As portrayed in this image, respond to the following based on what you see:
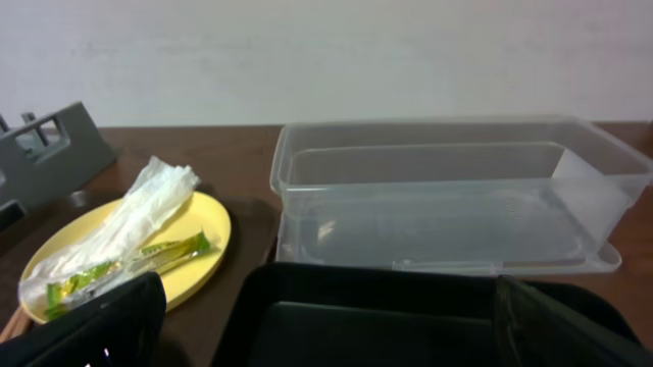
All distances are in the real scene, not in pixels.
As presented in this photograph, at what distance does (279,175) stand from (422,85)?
1.290 feet

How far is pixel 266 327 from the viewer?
0.265 meters

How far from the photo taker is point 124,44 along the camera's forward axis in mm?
549

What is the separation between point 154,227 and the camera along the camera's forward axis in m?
0.352

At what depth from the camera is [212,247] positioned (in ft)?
1.098

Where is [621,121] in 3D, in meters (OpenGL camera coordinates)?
(0.527, 0.106, -0.580)

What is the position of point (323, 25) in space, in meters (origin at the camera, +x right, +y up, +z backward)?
(0.001, 0.247, -0.522)

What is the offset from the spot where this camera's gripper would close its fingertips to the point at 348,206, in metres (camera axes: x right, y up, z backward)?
(0.020, 0.015, -0.171)

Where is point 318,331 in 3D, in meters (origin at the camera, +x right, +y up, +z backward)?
(-0.004, -0.118, -0.260)

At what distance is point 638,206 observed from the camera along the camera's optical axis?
381mm

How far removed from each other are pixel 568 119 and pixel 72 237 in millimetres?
538

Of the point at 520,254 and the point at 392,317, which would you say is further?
the point at 520,254

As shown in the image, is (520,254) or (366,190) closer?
(366,190)

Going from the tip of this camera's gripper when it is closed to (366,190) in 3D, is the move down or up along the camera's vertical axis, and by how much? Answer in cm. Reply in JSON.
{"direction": "up", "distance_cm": 2.9}

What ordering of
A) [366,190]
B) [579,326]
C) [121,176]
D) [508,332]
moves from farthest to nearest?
[121,176] > [366,190] > [508,332] > [579,326]

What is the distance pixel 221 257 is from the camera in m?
0.313

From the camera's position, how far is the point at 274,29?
52.8 centimetres

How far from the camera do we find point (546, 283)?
0.248 m

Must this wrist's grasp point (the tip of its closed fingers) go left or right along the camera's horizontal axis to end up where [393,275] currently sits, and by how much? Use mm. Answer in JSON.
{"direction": "right", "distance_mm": 55}

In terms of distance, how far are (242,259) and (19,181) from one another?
28.5cm

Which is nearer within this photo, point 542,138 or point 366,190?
point 366,190

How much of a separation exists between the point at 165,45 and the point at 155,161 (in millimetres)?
258

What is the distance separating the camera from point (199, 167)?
0.492 meters

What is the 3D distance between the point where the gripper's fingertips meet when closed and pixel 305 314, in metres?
0.195

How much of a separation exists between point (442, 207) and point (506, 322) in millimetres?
189

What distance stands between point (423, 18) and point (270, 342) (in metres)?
0.496

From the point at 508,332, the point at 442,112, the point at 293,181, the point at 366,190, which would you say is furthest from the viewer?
the point at 442,112
